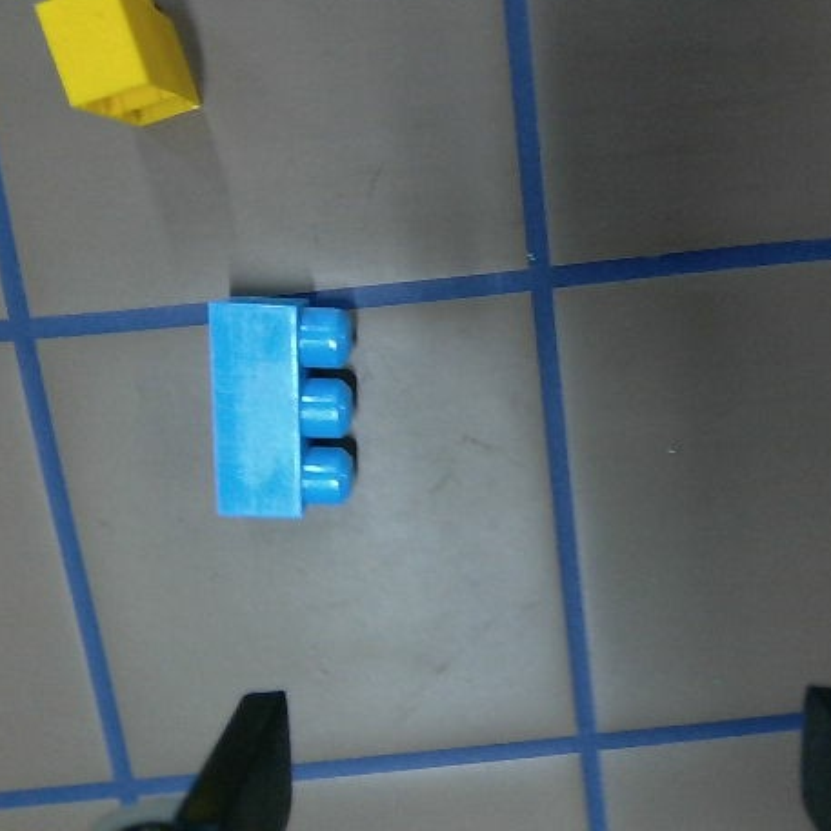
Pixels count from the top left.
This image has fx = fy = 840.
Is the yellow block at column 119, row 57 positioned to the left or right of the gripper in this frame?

left

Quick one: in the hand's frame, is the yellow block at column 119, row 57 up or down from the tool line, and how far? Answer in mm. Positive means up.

164

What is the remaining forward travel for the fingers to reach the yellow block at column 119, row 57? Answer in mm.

164

